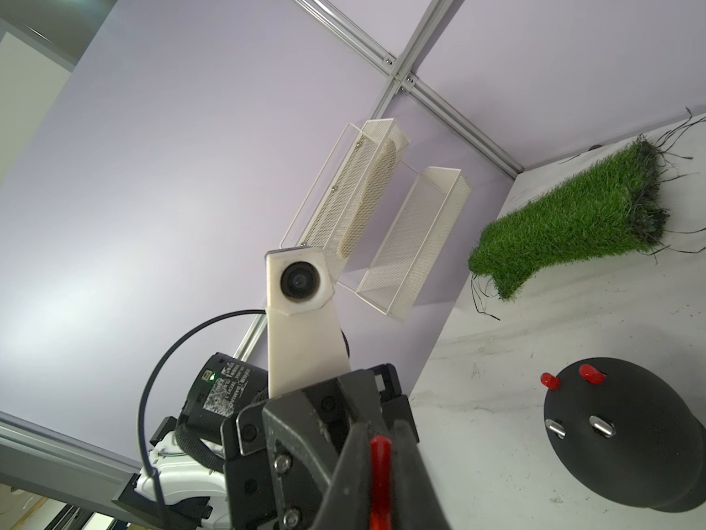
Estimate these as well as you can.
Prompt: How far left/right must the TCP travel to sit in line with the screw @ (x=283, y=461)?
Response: 0.044 m left

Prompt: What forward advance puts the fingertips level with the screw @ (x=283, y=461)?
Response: 0.025 m

